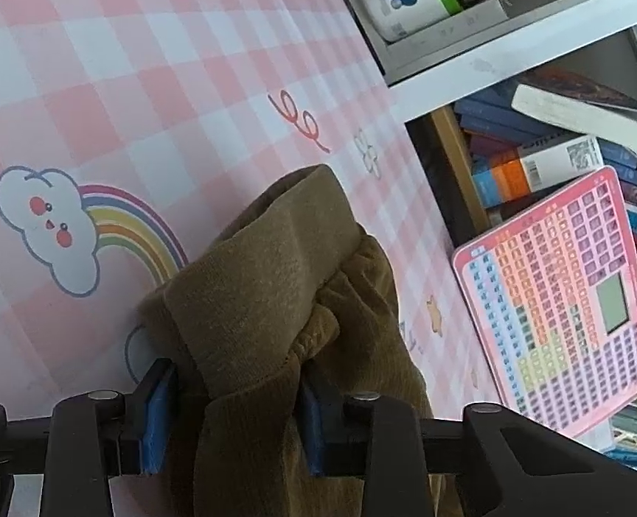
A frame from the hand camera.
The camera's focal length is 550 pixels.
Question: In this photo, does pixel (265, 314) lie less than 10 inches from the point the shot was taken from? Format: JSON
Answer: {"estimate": true}

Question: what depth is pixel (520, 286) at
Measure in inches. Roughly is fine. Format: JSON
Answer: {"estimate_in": 22}

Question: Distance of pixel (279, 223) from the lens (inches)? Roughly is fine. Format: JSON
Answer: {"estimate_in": 6}

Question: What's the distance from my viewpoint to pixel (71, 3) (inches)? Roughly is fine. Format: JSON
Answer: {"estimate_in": 7}

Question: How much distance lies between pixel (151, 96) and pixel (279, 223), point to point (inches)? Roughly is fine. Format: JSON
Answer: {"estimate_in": 3}

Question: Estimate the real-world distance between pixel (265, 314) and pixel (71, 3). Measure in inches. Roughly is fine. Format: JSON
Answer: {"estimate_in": 5}

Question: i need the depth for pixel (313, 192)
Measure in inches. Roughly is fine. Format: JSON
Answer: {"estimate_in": 7}

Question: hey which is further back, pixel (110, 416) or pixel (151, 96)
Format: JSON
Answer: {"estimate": "pixel (151, 96)"}

